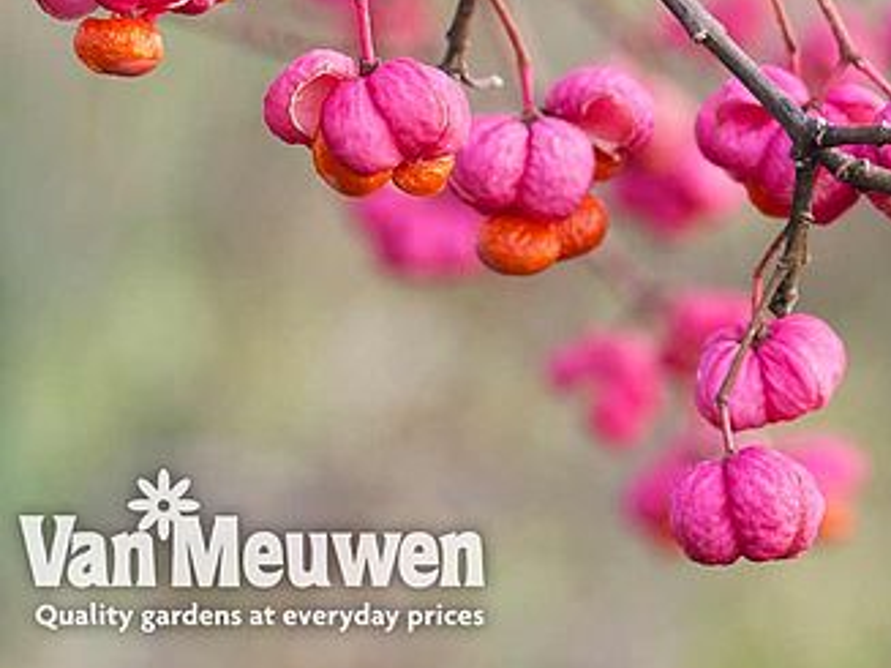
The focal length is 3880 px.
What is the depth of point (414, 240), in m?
0.608
